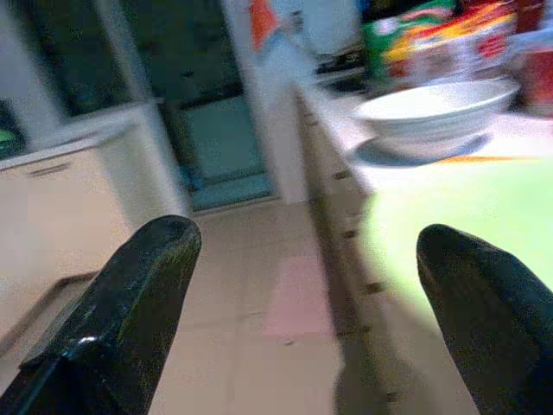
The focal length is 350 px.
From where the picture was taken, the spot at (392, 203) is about 11.3 inches away.
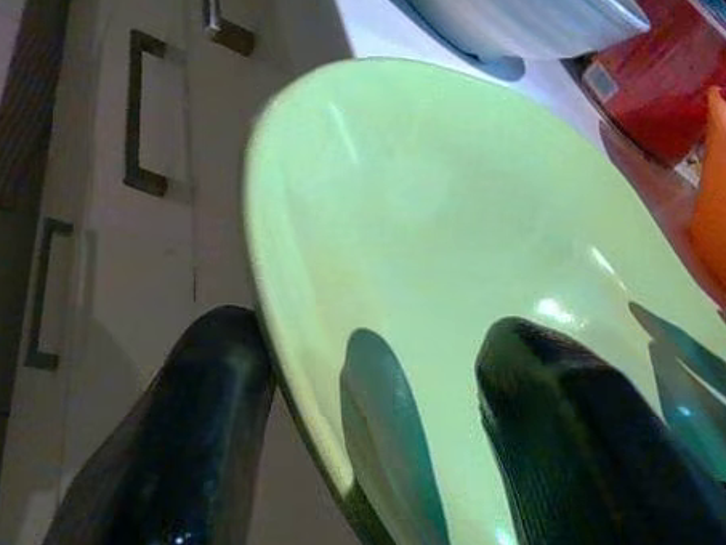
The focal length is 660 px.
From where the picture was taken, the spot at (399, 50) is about 11.1 inches away.
